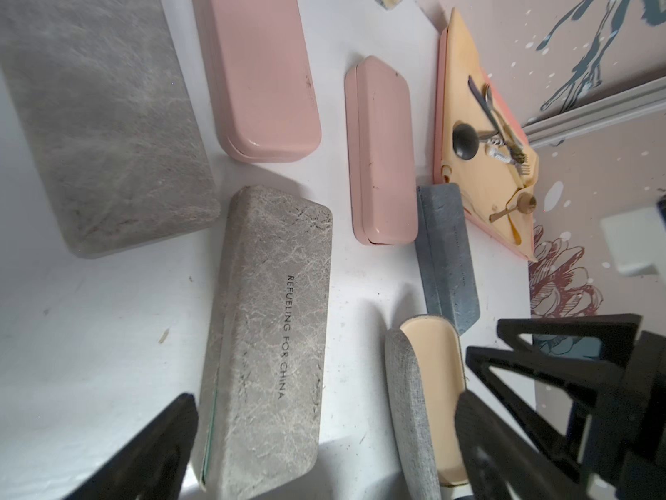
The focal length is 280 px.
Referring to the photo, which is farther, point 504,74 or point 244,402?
point 504,74

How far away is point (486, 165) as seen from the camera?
488 millimetres

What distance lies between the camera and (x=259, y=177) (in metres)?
0.201

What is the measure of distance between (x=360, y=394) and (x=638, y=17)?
0.694 metres

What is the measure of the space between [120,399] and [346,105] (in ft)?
0.875

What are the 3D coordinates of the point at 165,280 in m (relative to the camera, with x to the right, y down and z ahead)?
(-0.096, 0.016, 0.156)

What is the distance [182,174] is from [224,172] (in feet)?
0.165

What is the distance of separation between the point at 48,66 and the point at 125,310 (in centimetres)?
10.5

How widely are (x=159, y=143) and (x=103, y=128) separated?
0.021 metres

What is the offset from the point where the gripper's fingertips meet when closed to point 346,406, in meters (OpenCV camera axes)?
(0.014, 0.075, 0.143)

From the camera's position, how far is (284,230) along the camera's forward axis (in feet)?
0.565

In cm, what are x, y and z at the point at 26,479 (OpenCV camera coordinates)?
(-13.1, 9.2, 11.7)

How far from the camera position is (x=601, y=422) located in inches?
4.89

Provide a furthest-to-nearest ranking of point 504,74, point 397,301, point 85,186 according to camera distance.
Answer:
point 504,74
point 397,301
point 85,186

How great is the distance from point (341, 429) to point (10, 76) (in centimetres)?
27.1

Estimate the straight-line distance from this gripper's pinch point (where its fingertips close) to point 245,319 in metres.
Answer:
0.072

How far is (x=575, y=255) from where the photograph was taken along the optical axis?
603 mm

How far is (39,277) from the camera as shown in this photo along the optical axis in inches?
4.85

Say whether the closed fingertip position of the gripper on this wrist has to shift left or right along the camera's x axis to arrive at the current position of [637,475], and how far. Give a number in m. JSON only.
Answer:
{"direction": "right", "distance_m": 0.120}

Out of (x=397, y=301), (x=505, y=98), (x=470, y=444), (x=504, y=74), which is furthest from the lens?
(x=505, y=98)

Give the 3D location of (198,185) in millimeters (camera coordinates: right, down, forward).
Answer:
(-68, -31, 140)

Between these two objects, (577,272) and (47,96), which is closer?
(47,96)

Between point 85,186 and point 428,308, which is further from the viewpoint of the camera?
point 428,308

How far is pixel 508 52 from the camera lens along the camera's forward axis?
1.705 feet

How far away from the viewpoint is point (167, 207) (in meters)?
0.129

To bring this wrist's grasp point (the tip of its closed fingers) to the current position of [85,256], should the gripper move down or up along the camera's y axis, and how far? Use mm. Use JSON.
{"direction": "up", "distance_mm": 46}

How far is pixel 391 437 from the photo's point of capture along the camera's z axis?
10.81 inches
